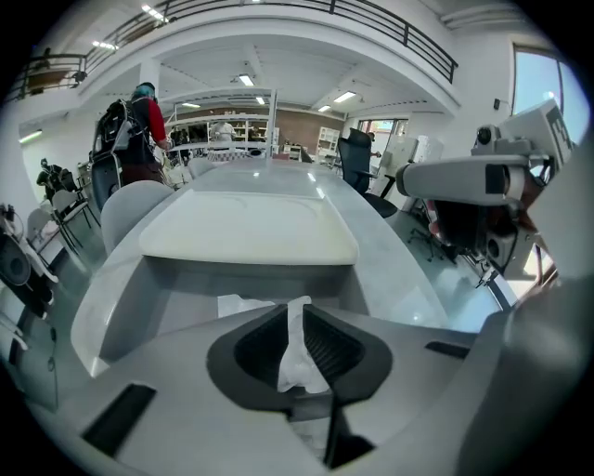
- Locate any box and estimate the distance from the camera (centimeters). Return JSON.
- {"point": [249, 234], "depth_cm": 15.7}
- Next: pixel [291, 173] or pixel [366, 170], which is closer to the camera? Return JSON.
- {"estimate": "pixel [291, 173]"}
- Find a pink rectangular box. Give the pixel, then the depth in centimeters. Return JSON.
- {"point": null, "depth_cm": null}
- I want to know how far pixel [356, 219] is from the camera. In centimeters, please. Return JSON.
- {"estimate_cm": 36.8}
